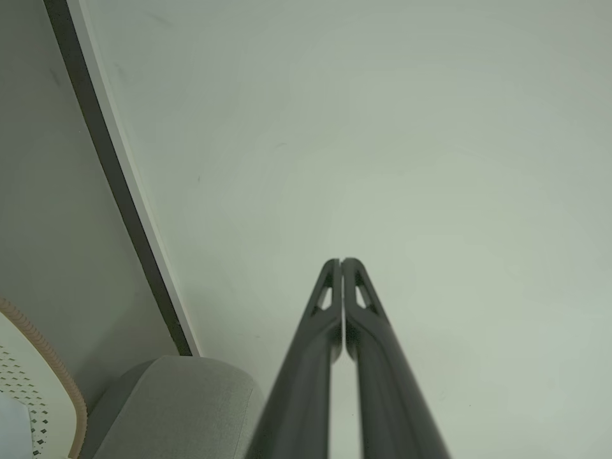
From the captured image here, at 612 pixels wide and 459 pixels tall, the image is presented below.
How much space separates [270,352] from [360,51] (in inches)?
32.48

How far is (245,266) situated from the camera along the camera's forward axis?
792 millimetres

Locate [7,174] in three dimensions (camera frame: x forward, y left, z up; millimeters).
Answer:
(499, 452, 83)

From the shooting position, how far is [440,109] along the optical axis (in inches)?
21.80

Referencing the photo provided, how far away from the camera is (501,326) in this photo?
795mm

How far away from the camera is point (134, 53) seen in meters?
0.576

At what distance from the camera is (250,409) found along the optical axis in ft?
2.021

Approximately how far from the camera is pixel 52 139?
575mm

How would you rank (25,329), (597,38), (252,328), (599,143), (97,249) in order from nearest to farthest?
(25,329), (597,38), (599,143), (97,249), (252,328)

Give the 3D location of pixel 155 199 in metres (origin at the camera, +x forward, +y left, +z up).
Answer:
(0.724, 0.333, 0.067)

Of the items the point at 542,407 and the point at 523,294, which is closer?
the point at 523,294

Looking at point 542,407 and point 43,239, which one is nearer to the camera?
point 43,239

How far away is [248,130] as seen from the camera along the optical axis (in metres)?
0.619

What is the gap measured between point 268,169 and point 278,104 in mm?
129

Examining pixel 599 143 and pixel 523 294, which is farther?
pixel 523 294

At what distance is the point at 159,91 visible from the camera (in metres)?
0.604

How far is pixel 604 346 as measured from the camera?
78.8cm

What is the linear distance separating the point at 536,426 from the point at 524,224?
902 mm

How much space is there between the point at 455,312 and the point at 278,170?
587 mm

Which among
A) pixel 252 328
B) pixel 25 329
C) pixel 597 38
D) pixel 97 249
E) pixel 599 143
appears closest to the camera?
pixel 25 329

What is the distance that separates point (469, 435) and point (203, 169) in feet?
4.257

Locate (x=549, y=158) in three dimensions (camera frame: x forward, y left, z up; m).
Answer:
(0.567, -0.477, 0.141)

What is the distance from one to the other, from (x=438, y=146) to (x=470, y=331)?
54.5cm
